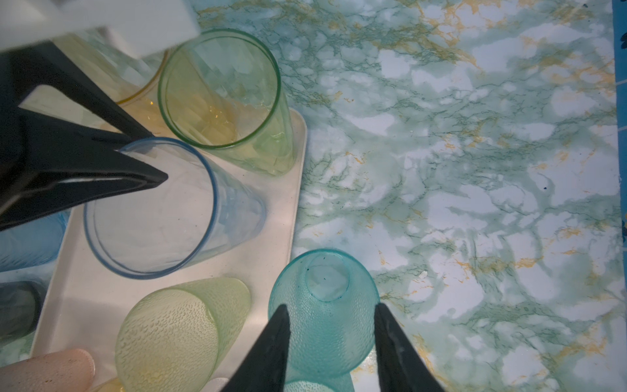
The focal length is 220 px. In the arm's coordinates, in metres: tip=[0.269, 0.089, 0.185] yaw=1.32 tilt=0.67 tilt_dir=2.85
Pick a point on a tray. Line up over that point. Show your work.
Tray: pixel (92, 297)
Going straight down, the gripper lands at: (322, 267)
Offset right in the picture ≈ -0.270 m
Offset up in the picture ≈ -0.033 m
Picture right, in the arm's axes = (cos(yaw), sin(yaw)) = (cos(1.32), sin(1.32)) = (0.248, 0.969)
Picture up, in the arm's axes = (-sin(yaw), cos(yaw)) = (-0.969, 0.248)
Move = offset right × picture right + offset up × picture up = -0.270 × (0.248, 0.969) + (-0.033) × (-0.969, 0.248) = (-0.035, -0.270) m
Target = tip + move = (0.269, 0.089) + (-0.035, -0.270) = (0.234, -0.181) m
Length of the move = √((-0.035)² + (-0.270)²) = 0.272 m
Already lined up (within 0.02 m)? 0.272 ≥ 0.02, so no
